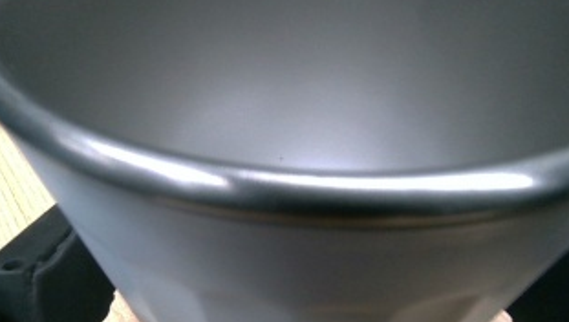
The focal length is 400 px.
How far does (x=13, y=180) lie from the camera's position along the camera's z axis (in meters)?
0.16

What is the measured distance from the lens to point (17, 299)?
5.5 cm

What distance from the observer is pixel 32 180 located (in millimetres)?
158

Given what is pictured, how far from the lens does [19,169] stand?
0.531 ft
